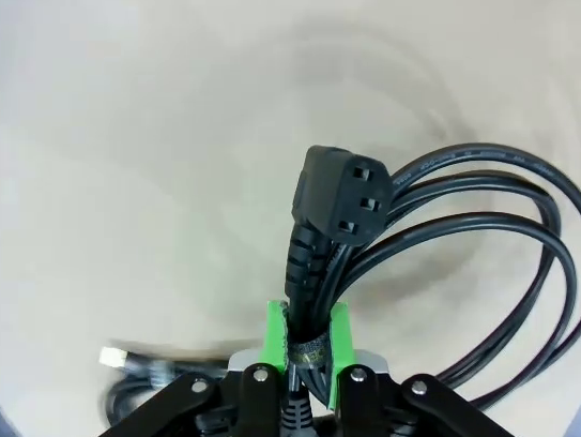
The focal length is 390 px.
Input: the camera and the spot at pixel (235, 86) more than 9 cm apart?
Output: Yes.
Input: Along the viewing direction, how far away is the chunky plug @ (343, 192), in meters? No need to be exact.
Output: Its depth is about 0.10 m.
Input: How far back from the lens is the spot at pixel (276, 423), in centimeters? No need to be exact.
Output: Around 8 cm.
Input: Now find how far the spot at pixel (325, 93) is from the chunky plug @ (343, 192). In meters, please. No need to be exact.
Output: It comes to 0.10 m.
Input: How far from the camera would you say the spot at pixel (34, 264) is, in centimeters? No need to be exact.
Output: Around 21 cm.
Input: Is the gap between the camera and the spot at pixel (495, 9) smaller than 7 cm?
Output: No.
